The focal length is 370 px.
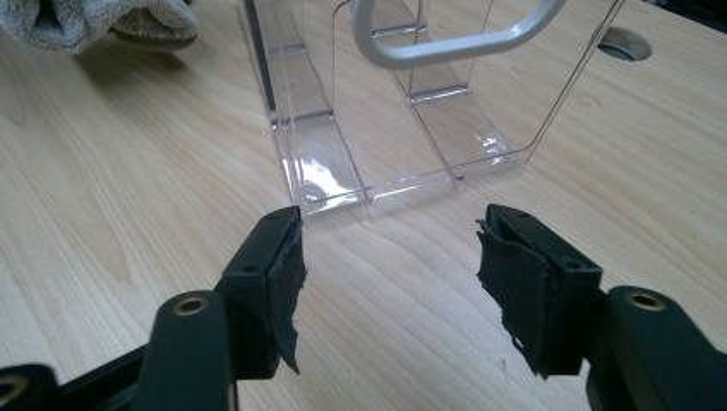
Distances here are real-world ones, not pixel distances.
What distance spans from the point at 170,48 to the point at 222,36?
0.169 ft

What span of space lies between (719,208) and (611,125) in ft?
0.26

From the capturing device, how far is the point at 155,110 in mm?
250

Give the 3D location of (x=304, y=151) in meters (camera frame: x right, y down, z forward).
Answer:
(-0.037, -0.034, 0.235)

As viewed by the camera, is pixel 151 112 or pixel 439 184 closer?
pixel 439 184

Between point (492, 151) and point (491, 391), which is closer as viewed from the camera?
point (491, 391)

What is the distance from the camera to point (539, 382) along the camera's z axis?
166 mm

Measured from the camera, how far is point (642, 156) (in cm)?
24.5

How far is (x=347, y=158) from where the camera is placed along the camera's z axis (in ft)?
0.77

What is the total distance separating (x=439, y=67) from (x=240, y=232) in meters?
0.19

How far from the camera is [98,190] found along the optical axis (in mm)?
213

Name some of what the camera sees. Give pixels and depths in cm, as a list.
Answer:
- rack [412,110]: 26.0 cm
- towel [95,21]: 21.6 cm

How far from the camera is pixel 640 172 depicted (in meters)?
0.24

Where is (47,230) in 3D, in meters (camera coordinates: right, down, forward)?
(-0.168, 0.013, 0.197)

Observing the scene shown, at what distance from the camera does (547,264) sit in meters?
0.07

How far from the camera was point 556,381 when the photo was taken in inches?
6.56

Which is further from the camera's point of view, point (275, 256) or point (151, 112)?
point (151, 112)

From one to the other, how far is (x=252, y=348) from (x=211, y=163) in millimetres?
178
